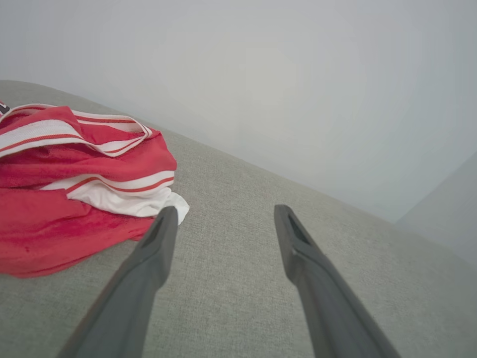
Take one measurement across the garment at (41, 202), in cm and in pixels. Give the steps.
True size ≈ 13.6 cm
Endpoints: (29, 276), (57, 106)
Size in the image = √((57 − 29)² + (276 − 106)²) = 172 px
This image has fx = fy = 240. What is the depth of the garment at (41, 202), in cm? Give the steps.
Distance = focal length × true size / size in the image = 240 × 13.6 / 172 = 19.0 cm
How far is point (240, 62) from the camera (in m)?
0.50
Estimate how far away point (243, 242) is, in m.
0.27
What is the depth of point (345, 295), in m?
0.06
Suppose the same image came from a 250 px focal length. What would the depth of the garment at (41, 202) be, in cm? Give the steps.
Distance = focal length × true size / size in the image = 250 × 13.6 / 172 = 19.8 cm
